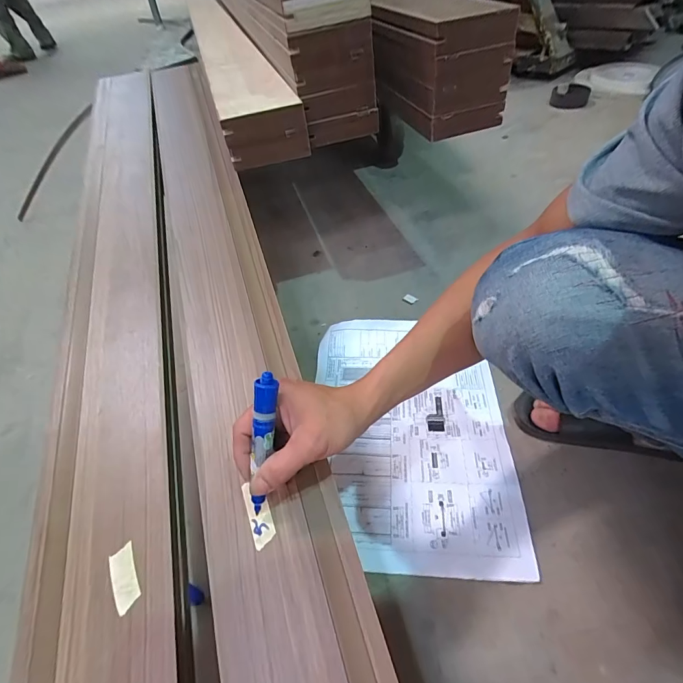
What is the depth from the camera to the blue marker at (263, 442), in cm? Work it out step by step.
Opposite edges: (267, 370), (260, 511)
Physical size across the view ≈ 12.0 cm
Size in the image = √((267 − 260)² + (511 − 370)²) = 141 px
Focal length ≈ 390 px
Distance from the camera = focal length × physical size ÷ size in the image = 390 × 12.0 ÷ 141 = 33.2 cm
